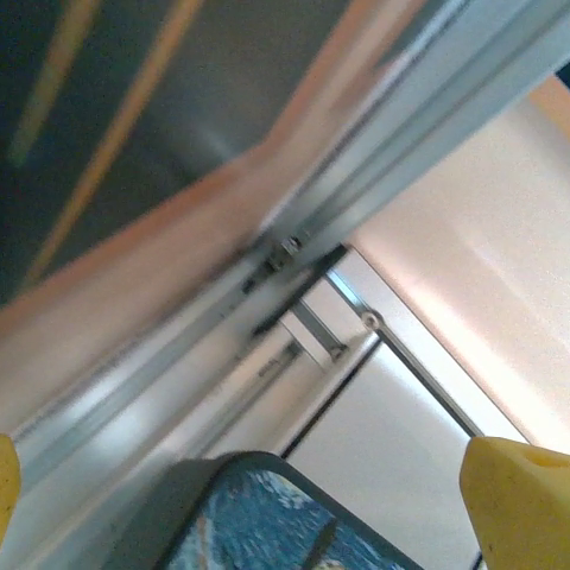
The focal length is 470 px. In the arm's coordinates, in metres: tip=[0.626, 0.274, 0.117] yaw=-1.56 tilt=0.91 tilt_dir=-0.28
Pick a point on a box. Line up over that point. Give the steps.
Box: at (271, 523)
Spot straight below the gripper: (197, 464)
Error right in the image ≈ 0.017 m
Error up in the image ≈ -0.014 m
Image right, in the arm's axes = (cos(yaw), sin(yaw)) = (cos(-1.56), sin(-1.56)) = (0.011, -1.000)
Image up, in the arm's axes = (-sin(yaw), cos(yaw)) = (1.000, 0.011)
Move = error right · image right + error up · image up = 0.017 · (0.011, -1.000) + (-0.014) · (1.000, 0.011) = (-0.014, -0.017) m
New position = tip + move = (0.626, 0.274) + (-0.014, -0.017) = (0.612, 0.257) m
Length of the move = √((-0.014)² + (-0.017)²) = 0.022 m
Lined up before the move (within 0.02 m)? 0.022 ≥ 0.02, so no
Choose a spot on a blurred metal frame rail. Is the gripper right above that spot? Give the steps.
Blurred metal frame rail: at (330, 202)
Spot straight below the gripper: (197, 464)
Error right in the image ≈ 0.070 m
Error up in the image ≈ 0.115 m
Image right, in the arm's axes = (cos(yaw), sin(yaw)) = (cos(-1.56), sin(-1.56)) = (0.011, -1.000)
Image up, in the arm's axes = (-sin(yaw), cos(yaw)) = (1.000, 0.011)
Move = error right · image right + error up · image up = 0.070 · (0.011, -1.000) + 0.115 · (1.000, 0.011) = (0.116, -0.069) m
New position = tip + move = (0.626, 0.274) + (0.116, -0.069) = (0.742, 0.205) m
Length of the move = √(0.116² + (-0.069)²) = 0.135 m
Lined up (within 0.02 m)? 0.135 ≥ 0.02, so no
